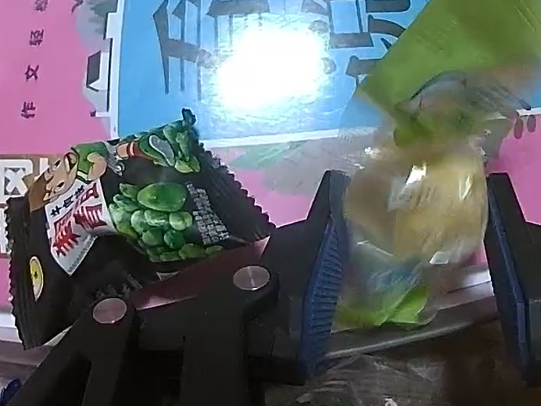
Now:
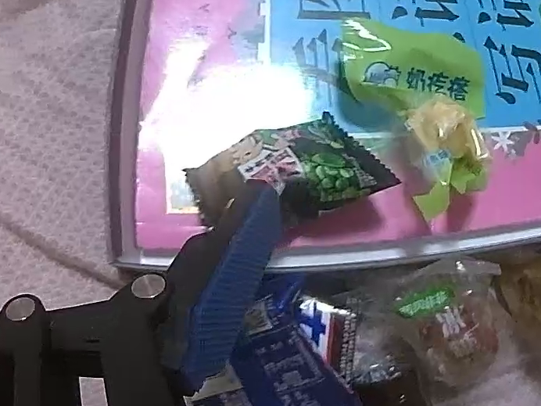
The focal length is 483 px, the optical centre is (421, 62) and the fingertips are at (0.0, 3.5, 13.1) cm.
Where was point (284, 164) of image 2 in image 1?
[86, 209]
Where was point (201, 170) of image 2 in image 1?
[21, 203]
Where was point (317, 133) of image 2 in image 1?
[160, 148]
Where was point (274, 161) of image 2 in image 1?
[79, 202]
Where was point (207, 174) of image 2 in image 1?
[19, 213]
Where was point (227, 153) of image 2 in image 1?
[42, 182]
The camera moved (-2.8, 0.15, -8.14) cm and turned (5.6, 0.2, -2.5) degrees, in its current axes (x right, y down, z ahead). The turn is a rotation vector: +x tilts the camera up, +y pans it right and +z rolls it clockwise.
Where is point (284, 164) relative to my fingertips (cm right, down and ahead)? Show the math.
Match in image 1: (86, 209)
Lens distortion: too large to triangulate
Estimated depth ≈ 16.1 cm
Right of the camera ≈ -4.7 cm
Down from the camera ≈ 3.6 cm
From the fingertips = (right, down, depth) - fingertips = (-4.7, 3.6, 16.1) - (0.0, 3.5, 13.1) = (-4.7, 0.1, 3.0) cm
Between the fingers? no
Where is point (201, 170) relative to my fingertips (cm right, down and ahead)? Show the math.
Match in image 1: (21, 203)
Lens distortion: too large to triangulate
Estimated depth ≈ 17.4 cm
Right of the camera ≈ -8.7 cm
Down from the camera ≈ 4.3 cm
From the fingertips = (right, down, depth) - fingertips = (-8.7, 4.3, 17.4) - (0.0, 3.5, 13.1) = (-8.7, 0.8, 4.3) cm
Between the fingers? no
